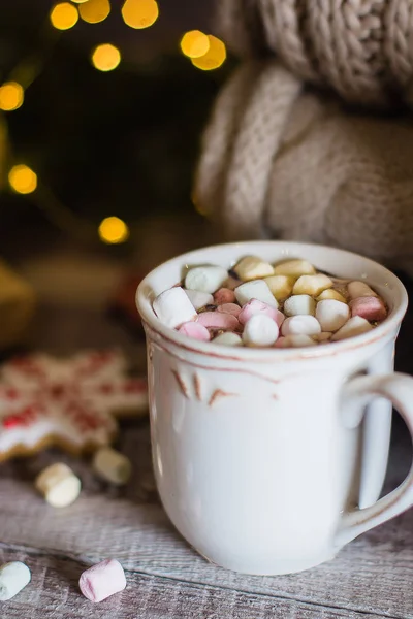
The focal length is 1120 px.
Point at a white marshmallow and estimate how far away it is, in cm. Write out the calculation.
Location: (58, 485)
Endpoints: (43, 469), (74, 500)
Size in the image = √((74 − 43)² + (500 − 469)²) = 44 px
Actual size ≈ 1.6 cm
Depth = focal length × actual size / size in the image = 1120 × 1.6 / 44 = 40.7 cm
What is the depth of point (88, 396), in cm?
48.3
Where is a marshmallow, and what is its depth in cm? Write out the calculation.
Location: (102, 580)
Endpoints: (82, 592), (122, 569)
Size in the image = √((122 − 82)² + (592 − 569)²) = 46 px
Actual size ≈ 1.5 cm
Depth = focal length × actual size / size in the image = 1120 × 1.5 / 46 = 36.5 cm
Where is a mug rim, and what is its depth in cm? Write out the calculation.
Location: (272, 350)
Endpoints: (137, 308), (404, 315)
Size in the image = √((404 − 137)² + (315 − 308)²) = 267 px
Actual size ≈ 8.0 cm
Depth = focal length × actual size / size in the image = 1120 × 8.0 / 267 = 33.6 cm
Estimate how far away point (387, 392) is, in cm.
33.6
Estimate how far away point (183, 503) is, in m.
0.372
